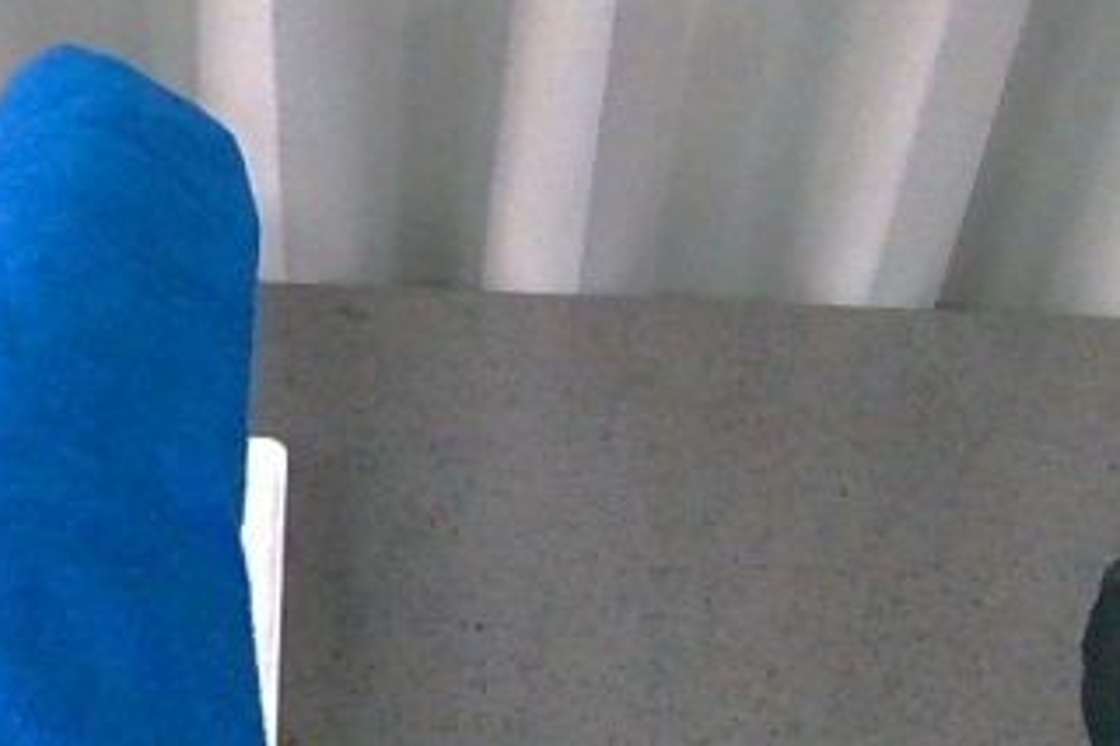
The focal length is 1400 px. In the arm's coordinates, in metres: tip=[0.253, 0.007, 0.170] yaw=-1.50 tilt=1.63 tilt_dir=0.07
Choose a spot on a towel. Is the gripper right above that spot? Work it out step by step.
Towel: at (68, 513)
Going straight down, the gripper lands: below the picture
Gap right in the picture ≈ -0.070 m
Gap up in the picture ≈ 0.167 m
Picture right, in the arm's axes = (cos(yaw), sin(yaw)) = (cos(-1.50), sin(-1.50)) = (0.071, -0.997)
Picture up, in the arm's axes = (-sin(yaw), cos(yaw)) = (0.997, 0.071)
Move = gap right × picture right + gap up × picture up = -0.070 × (0.071, -0.997) + 0.167 × (0.997, 0.071) = (0.162, 0.082) m
Target = tip + move = (0.253, 0.007) + (0.162, 0.082) = (0.415, 0.089) m
Length of the move = √(0.162² + 0.082²) = 0.182 m
Lined up (within 0.02 m)? 0.182 ≥ 0.02, so no
